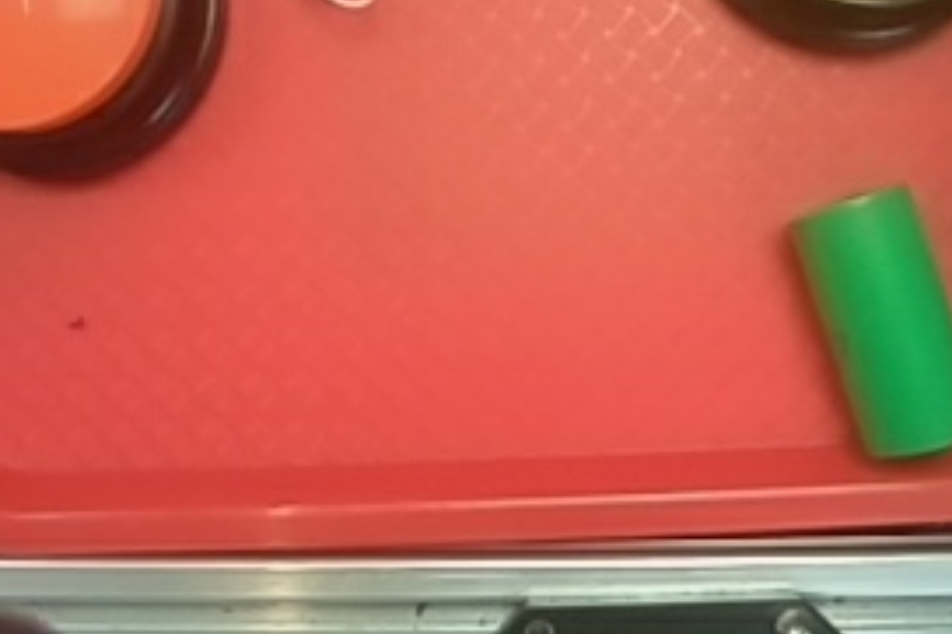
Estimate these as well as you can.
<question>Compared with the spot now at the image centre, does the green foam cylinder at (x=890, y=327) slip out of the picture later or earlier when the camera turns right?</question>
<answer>later</answer>
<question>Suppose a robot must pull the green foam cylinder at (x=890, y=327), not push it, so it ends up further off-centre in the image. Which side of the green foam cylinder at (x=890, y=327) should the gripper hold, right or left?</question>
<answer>right</answer>
